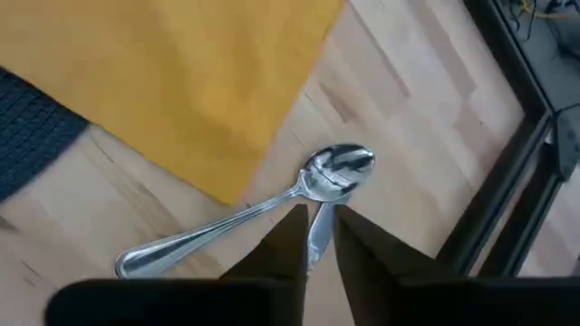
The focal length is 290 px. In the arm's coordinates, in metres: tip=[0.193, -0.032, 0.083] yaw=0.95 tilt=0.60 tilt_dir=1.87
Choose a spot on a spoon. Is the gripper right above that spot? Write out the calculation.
Spoon: at (337, 172)
Where the gripper would land: (252, 204)
Error right in the picture ≈ 0.059 m
Error up in the picture ≈ 0.022 m
Picture right, in the arm's axes = (cos(yaw), sin(yaw)) = (cos(0.95), sin(0.95)) = (0.582, 0.813)
Picture up, in the arm's axes = (-sin(yaw), cos(yaw)) = (-0.813, 0.582)
Move = error right · picture right + error up · picture up = 0.059 · (0.582, 0.813) + 0.022 · (-0.813, 0.582) = (0.016, 0.061) m
Goal = tip + move = (0.193, -0.032) + (0.016, 0.061) = (0.209, 0.029) m
Length of the move = √(0.016² + 0.061²) = 0.063 m
Lined up (within 0.02 m)? 0.063 ≥ 0.02, so no
